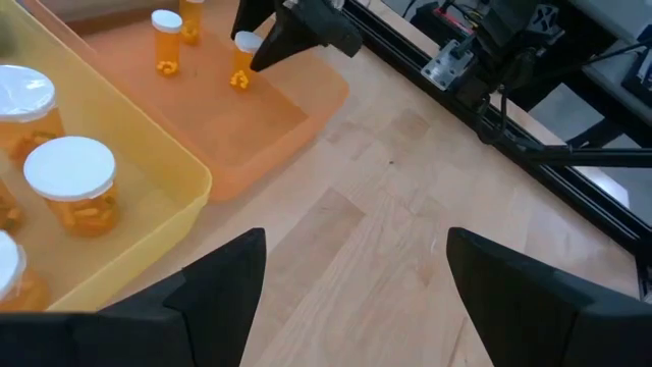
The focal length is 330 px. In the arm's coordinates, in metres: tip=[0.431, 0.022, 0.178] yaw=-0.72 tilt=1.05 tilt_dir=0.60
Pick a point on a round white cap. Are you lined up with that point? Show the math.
Round white cap: at (68, 169)
Spot straight below the gripper: (246, 350)
Error right in the picture ≈ -0.134 m
Error up in the picture ≈ 0.077 m
Picture right, in the arm's axes = (cos(yaw), sin(yaw)) = (cos(-0.72), sin(-0.72)) = (0.752, -0.659)
Picture up, in the arm's axes = (-sin(yaw), cos(yaw)) = (0.659, 0.752)
Move = error right × picture right + error up × picture up = -0.134 × (0.752, -0.659) + 0.077 × (0.659, 0.752) = (-0.050, 0.146) m
Target = tip + move = (0.431, 0.022) + (-0.050, 0.146) = (0.381, 0.168) m
Length of the move = √((-0.050)² + 0.146²) = 0.154 m
Lined up (within 0.02 m)? 0.154 ≥ 0.02, so no
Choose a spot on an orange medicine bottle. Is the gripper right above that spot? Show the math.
Orange medicine bottle: at (248, 40)
Spot straight below the gripper: (246, 350)
Error right in the picture ≈ -0.054 m
Error up in the picture ≈ 0.273 m
Picture right, in the arm's axes = (cos(yaw), sin(yaw)) = (cos(-0.72), sin(-0.72)) = (0.752, -0.659)
Picture up, in the arm's axes = (-sin(yaw), cos(yaw)) = (0.659, 0.752)
Move = error right × picture right + error up × picture up = -0.054 × (0.752, -0.659) + 0.273 × (0.659, 0.752) = (0.139, 0.241) m
Target = tip + move = (0.431, 0.022) + (0.139, 0.241) = (0.570, 0.263) m
Length of the move = √(0.139² + 0.241²) = 0.278 m
Lined up (within 0.02 m)? 0.278 ≥ 0.02, so no
